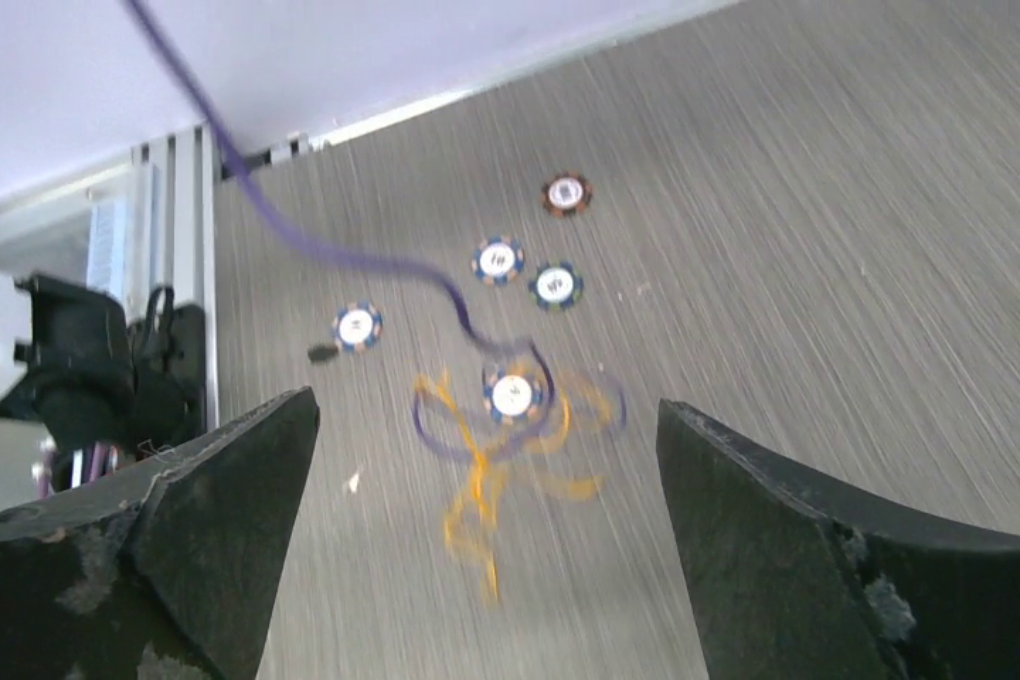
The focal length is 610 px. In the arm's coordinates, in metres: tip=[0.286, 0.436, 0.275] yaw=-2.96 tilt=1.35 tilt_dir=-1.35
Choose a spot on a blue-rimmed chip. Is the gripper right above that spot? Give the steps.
Blue-rimmed chip: pixel (497, 261)
Where the gripper would land: (568, 555)
Offset right in the image ~ -0.043 m
Offset up in the image ~ 0.216 m
Image right, in the arm's axes = (cos(yaw), sin(yaw)) = (cos(-2.96), sin(-2.96)) = (-0.984, -0.181)
Image up, in the arm's axes = (-sin(yaw), cos(yaw)) = (0.181, -0.984)
Move = offset right * image right + offset up * image up = -0.043 * (-0.984, -0.181) + 0.216 * (0.181, -0.984) = (0.081, -0.205) m
New position = tip + move = (0.286, 0.436) + (0.081, -0.205) = (0.367, 0.231) m
Distance to move = sqrt(0.081**2 + (-0.205)**2) = 0.220 m
Lined up (within 0.02 m)? 0.220 >= 0.02, so no
